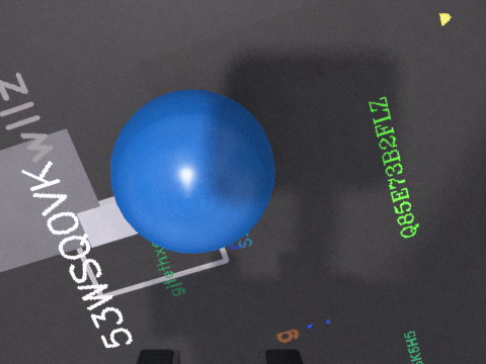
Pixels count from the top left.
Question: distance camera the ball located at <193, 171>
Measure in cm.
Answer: 19.1 centimetres

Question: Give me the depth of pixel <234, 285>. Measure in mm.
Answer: 281 millimetres

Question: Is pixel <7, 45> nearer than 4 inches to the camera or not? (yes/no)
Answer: no

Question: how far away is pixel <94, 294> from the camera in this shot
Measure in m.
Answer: 0.281 metres

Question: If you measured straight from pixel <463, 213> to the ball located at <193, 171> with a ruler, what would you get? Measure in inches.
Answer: 5.9 inches

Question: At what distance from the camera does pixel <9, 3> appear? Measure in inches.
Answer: 9.1 inches

